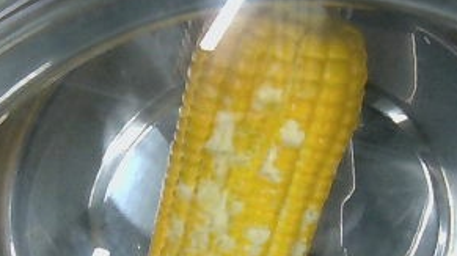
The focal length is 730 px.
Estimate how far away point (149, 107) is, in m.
0.256
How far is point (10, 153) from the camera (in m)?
0.245
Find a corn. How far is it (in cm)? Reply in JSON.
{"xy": [270, 101], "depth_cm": 19.2}
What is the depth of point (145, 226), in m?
0.279
